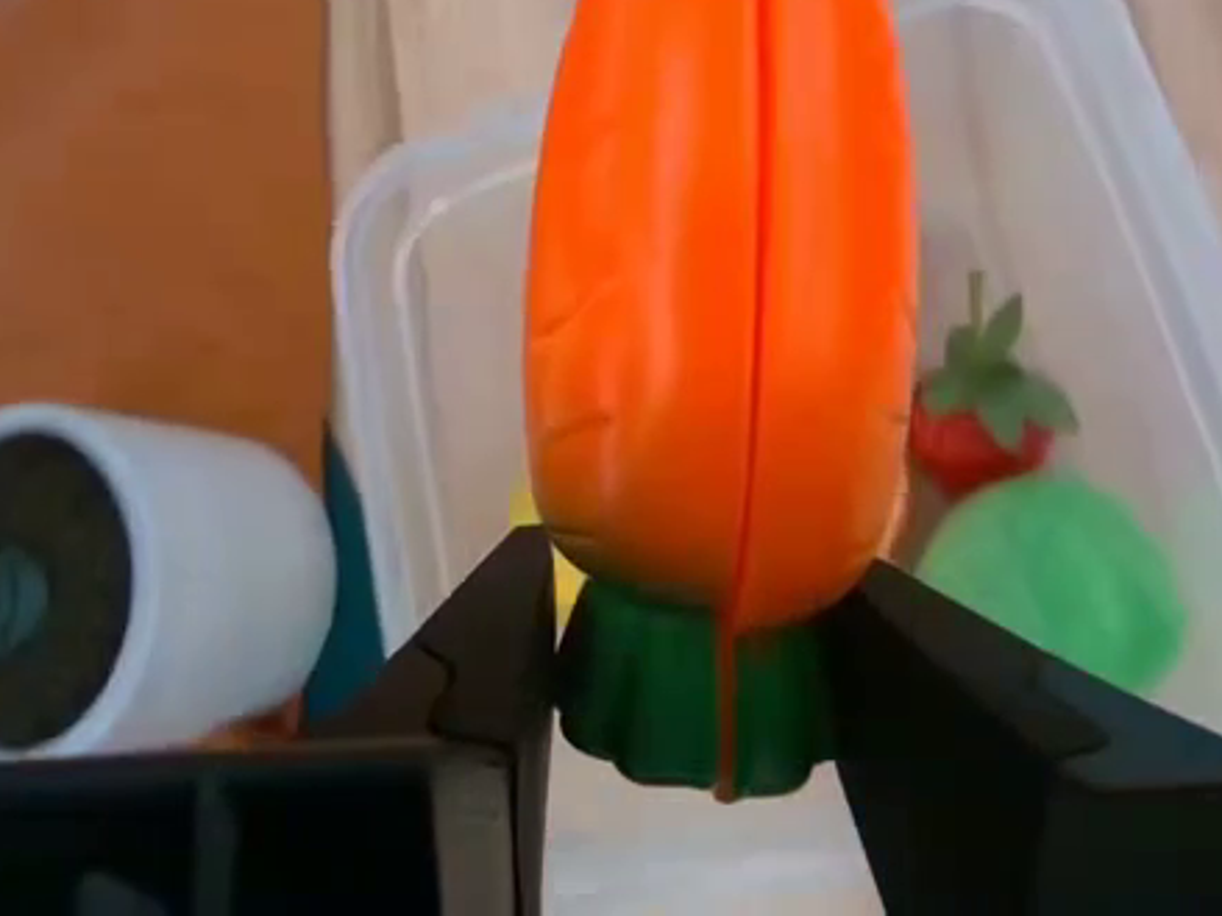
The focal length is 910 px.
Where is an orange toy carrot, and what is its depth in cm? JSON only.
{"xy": [725, 304], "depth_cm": 7.1}
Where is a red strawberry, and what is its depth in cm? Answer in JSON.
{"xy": [975, 421], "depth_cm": 19.7}
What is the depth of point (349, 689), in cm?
27.2
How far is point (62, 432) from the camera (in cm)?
22.9
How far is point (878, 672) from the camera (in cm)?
8.7
